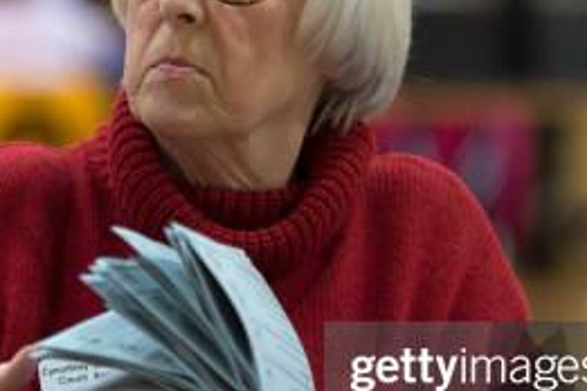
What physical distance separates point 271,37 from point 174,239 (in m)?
1.04

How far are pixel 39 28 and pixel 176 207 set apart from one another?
17.0 meters

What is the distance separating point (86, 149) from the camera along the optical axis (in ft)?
16.5

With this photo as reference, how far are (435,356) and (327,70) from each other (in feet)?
3.34

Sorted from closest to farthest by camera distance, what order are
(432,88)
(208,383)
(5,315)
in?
(208,383)
(5,315)
(432,88)

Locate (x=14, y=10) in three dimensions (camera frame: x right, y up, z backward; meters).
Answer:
(-1.18, 0.78, -22.30)

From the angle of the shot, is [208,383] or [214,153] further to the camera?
[214,153]

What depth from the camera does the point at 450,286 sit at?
5.03 meters

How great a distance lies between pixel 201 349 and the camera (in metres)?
3.89

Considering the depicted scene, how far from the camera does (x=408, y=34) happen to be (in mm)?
5055

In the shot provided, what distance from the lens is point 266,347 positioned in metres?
3.94

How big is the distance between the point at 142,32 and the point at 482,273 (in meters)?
0.46

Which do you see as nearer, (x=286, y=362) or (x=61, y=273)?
(x=286, y=362)

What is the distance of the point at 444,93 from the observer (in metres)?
22.6

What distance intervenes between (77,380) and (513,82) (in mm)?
19618

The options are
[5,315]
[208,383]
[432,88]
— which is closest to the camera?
[208,383]

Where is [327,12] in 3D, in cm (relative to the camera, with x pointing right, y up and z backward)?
(3, 17, -489)

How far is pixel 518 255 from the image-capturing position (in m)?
23.6

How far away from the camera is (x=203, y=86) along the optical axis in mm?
4863

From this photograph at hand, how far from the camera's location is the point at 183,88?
485 centimetres

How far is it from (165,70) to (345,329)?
29.8 inches

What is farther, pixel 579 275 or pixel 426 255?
pixel 579 275

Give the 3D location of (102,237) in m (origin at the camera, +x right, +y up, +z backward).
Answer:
(-0.18, -0.04, -4.96)
